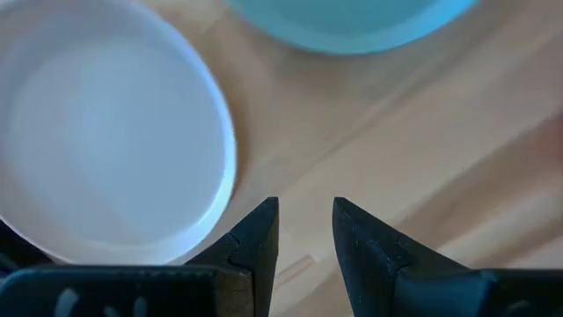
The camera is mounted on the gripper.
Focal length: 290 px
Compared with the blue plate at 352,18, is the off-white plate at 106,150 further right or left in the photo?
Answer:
left
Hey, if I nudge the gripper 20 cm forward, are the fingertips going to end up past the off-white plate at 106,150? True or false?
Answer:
True.
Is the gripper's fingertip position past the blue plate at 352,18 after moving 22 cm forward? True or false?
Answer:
True.
